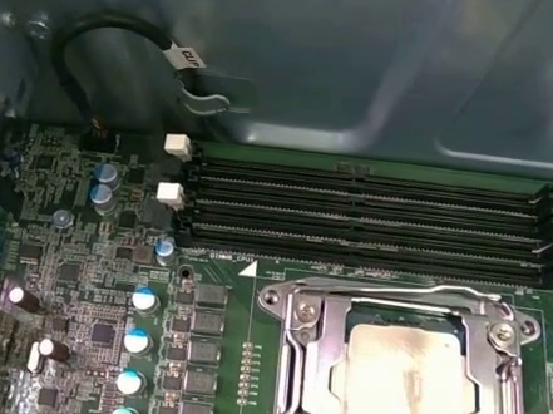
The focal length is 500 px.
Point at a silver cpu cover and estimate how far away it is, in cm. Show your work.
Position in the image: (399, 408)
Edges: (277, 391), (521, 405)
Span in pixels = sqrt((521 - 277)^2 + (405 - 391)^2) = 244 px
True span ≈ 8.3 cm
Depth = focal length * true span / span in pixels = 500 * 8.3 / 244 = 17.0 cm
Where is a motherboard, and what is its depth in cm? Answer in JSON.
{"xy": [153, 376], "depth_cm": 17.2}
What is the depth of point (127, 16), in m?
0.146
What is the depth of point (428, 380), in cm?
16.6
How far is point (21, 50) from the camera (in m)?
0.153
